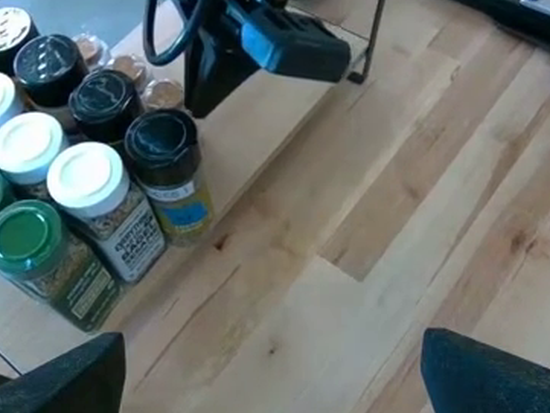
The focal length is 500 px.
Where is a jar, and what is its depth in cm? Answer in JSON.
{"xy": [34, 250], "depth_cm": 26.3}
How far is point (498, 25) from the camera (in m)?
0.500
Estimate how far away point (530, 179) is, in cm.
42.3
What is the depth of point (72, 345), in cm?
35.5
